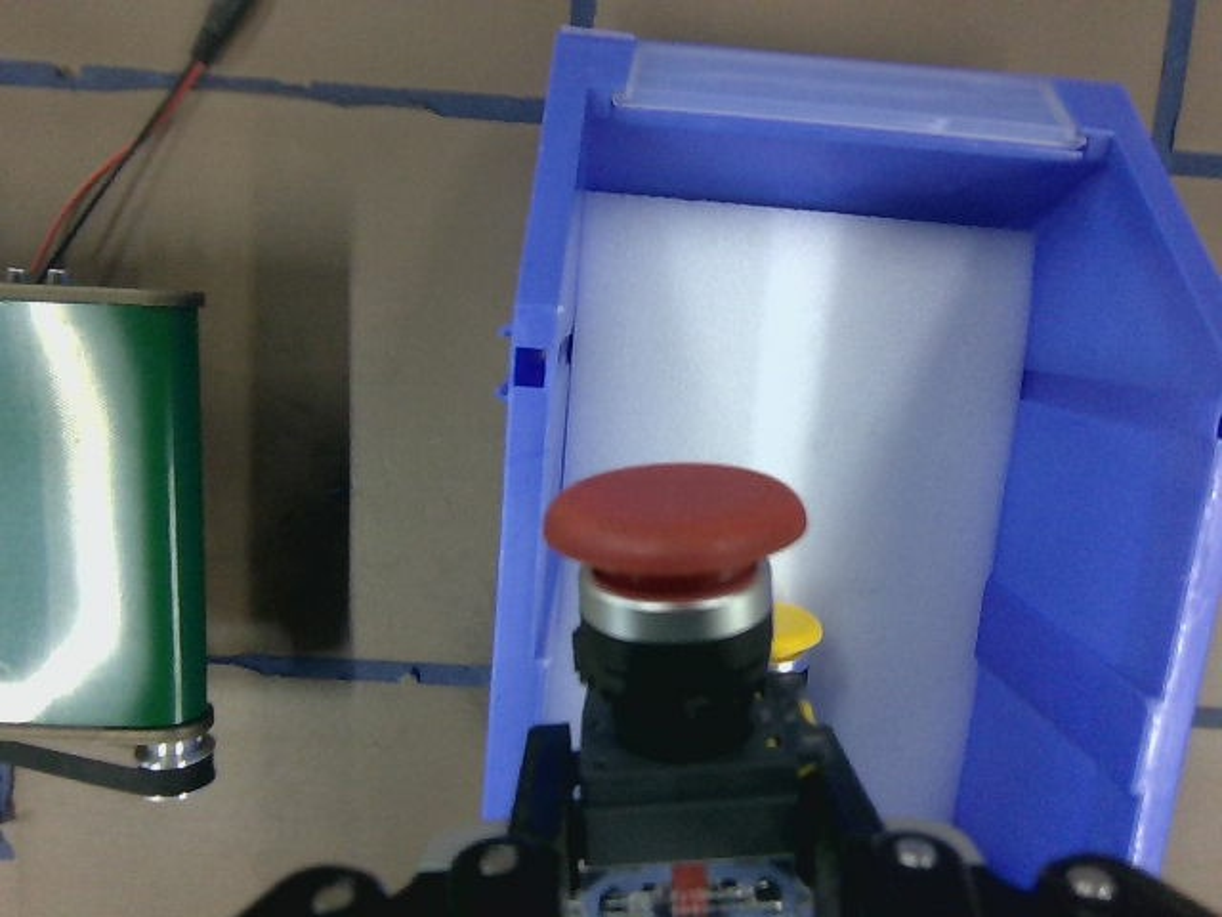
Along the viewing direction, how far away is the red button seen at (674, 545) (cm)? 13.1 cm
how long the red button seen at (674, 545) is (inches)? 1.6 in
